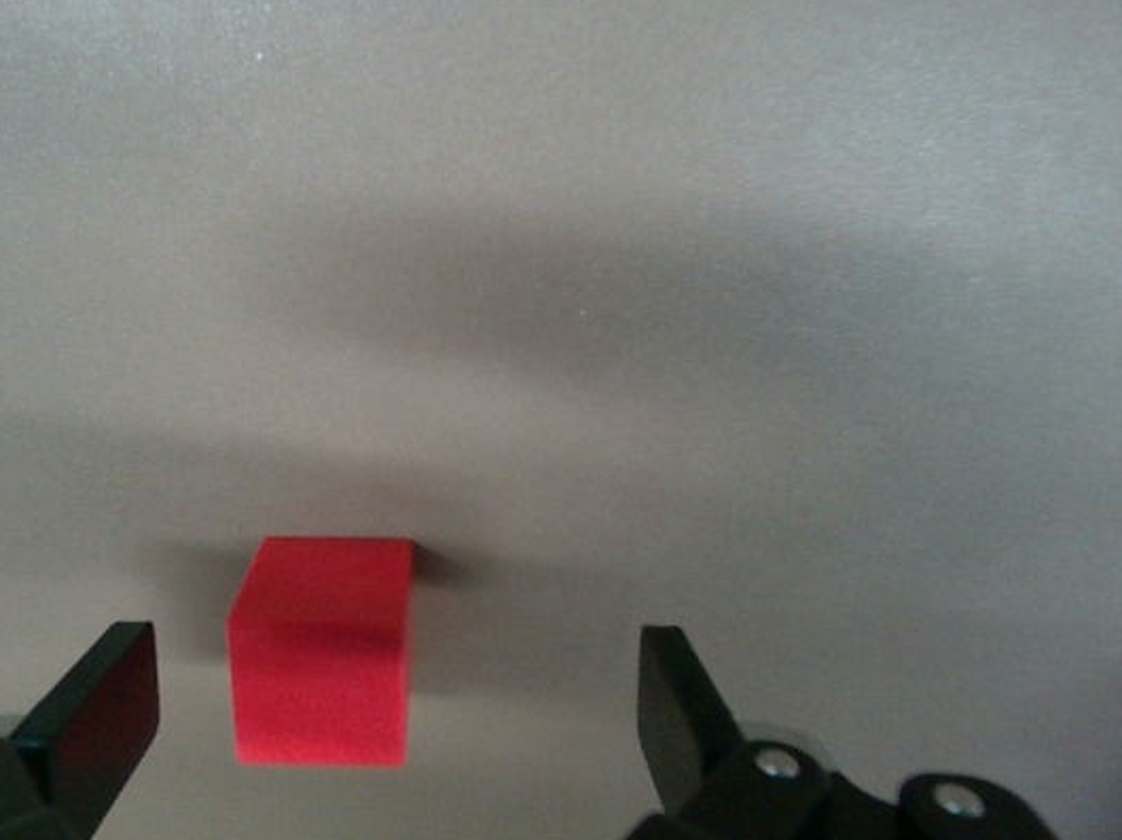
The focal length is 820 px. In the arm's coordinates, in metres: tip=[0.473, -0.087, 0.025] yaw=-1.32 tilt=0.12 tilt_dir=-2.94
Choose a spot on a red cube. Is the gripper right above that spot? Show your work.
Red cube: pixel (320, 646)
Spot straight below the gripper: (399, 678)
Error right in the picture: about -0.014 m
Error up in the picture: about 0.010 m
Picture right, in the arm's axes = (cos(yaw), sin(yaw)) = (cos(-1.32), sin(-1.32)) = (0.248, -0.969)
Picture up, in the arm's axes = (-sin(yaw), cos(yaw)) = (0.969, 0.248)
Move = error right * picture right + error up * picture up = -0.014 * (0.248, -0.969) + 0.010 * (0.969, 0.248) = (0.006, 0.016) m
New position = tip + move = (0.473, -0.087) + (0.006, 0.016) = (0.479, -0.071) m
Distance to move = sqrt(0.006^2 + 0.016^2) = 0.017 m
Lined up (within 0.02 m)? 0.017 < 0.02, so yes
